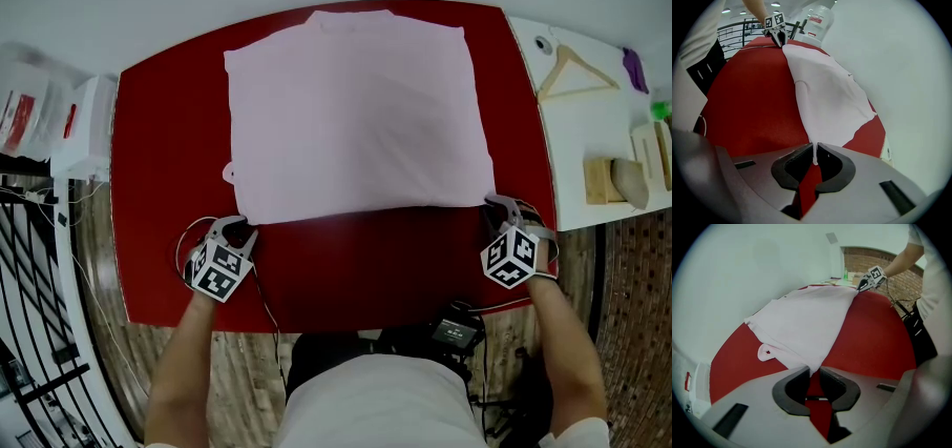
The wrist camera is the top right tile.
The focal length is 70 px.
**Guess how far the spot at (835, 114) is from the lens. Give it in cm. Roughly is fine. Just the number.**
16

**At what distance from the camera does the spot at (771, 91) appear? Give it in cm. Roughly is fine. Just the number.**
12

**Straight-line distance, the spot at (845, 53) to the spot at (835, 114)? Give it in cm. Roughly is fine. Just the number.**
70

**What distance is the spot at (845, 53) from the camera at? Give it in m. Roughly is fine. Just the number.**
0.48

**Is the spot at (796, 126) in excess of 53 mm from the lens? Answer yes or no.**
yes

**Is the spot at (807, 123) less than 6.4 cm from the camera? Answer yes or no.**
no

